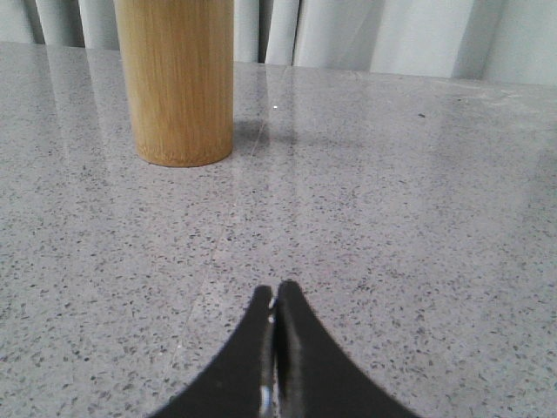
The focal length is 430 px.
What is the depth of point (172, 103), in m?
0.30
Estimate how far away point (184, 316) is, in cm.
20.0
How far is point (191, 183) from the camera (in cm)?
30.9
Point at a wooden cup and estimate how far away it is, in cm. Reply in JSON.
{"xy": [176, 78], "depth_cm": 29.4}
